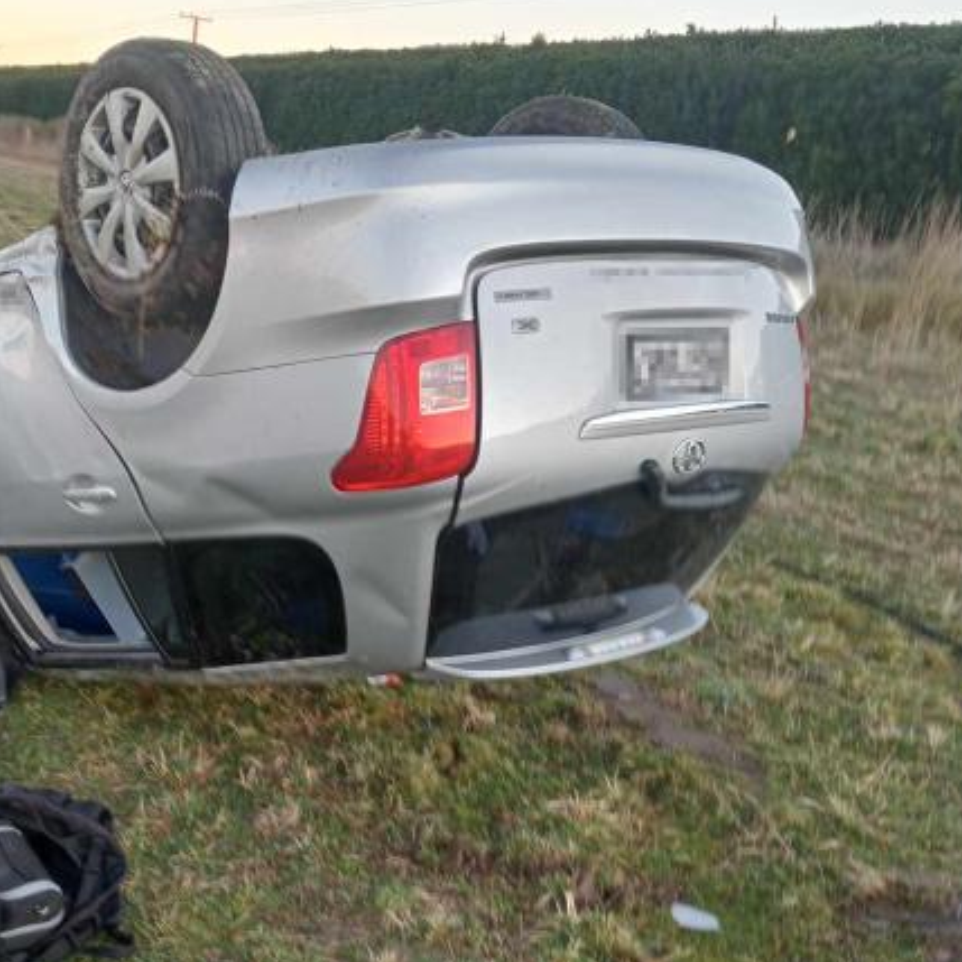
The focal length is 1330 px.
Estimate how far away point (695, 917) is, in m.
2.92
